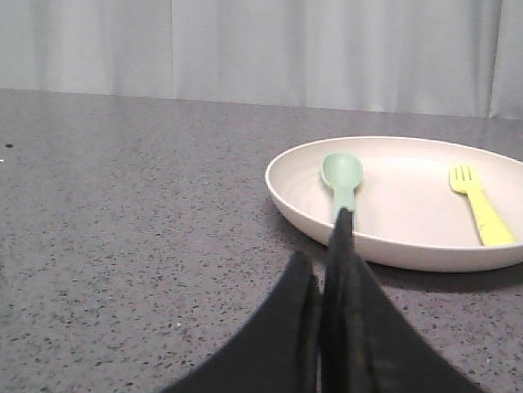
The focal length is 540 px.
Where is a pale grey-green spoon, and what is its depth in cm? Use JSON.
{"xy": [342, 180], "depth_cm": 44.2}
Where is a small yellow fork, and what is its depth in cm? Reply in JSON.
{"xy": [480, 210], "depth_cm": 40.6}
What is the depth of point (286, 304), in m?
0.096
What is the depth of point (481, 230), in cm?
37.5
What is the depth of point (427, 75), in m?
0.756
